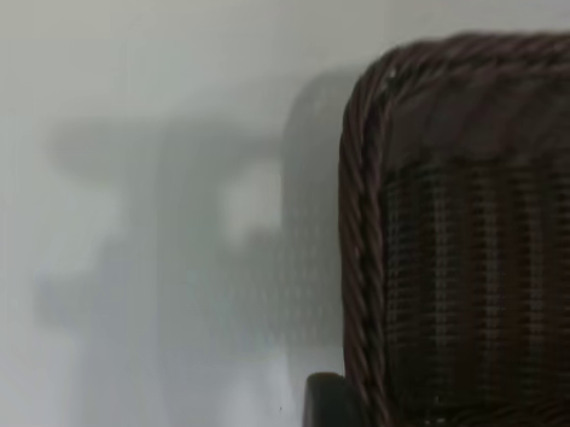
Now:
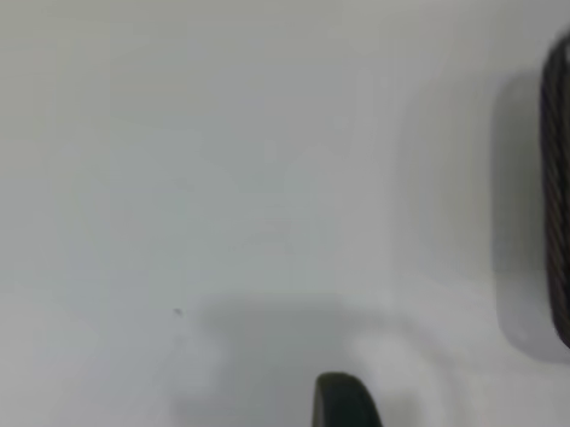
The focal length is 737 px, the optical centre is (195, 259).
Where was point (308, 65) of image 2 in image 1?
[26, 52]
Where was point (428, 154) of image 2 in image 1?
[198, 187]
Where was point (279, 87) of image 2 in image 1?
out of view
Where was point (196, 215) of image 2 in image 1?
out of view
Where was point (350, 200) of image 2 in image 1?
[98, 253]
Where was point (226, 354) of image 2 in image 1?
out of view
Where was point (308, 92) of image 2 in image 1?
[29, 93]
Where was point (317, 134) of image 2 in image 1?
[45, 157]
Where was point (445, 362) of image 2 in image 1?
out of view
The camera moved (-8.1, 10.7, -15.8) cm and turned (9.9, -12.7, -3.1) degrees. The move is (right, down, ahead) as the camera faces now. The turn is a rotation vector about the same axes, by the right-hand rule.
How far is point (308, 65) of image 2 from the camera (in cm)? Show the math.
Match in image 1: (26, 52)
Lens distortion: small
With the camera's turn undone = (26, 52) rotated by (-9.9, 12.7, 3.1) degrees = (203, 184)
Disparity in y = 184 - 65 = 119 px
Pixels from centre = 184 - 259 = -75 px
Depth = (focal length × move down - pixels from centre × move ahead) / disparity = (737 × 10.7 - (-75) × (-15.8)) / 119 = (7885.9 - 1185) / 119 = 6700.9 / 119 = 56.3 cm
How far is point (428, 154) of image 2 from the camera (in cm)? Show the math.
Match in image 1: (198, 187)
Lens distortion: small
With the camera's turn undone = (198, 187) rotated by (-9.9, 12.7, 3.1) degrees = (365, 320)
Disparity in y = 320 - 154 = 166 px
Pixels from centre = 320 - 259 = 61 px
Depth = (focal length × move down - pixels from centre × move ahead) / disparity = (737 × 10.7 - 61 × (-15.8)) / 166 = (7885.9 - (-963.8)) / 166 = 8849.7 / 166 = 53.3 cm
